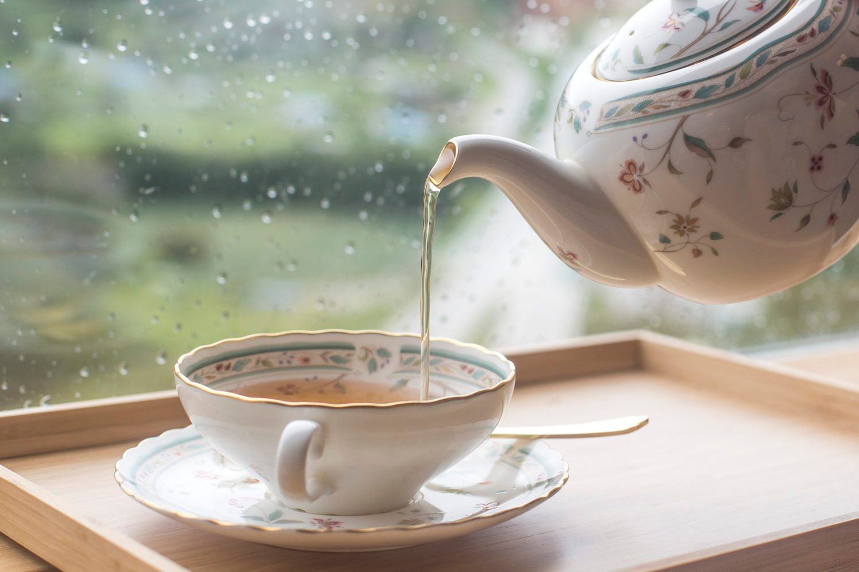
estimated depth of the saucer @ column 269, row 522	0.403 m
distance from camera to the surface at column 70, row 82	0.558 m
camera range to the teacup @ column 342, row 412	0.381 m
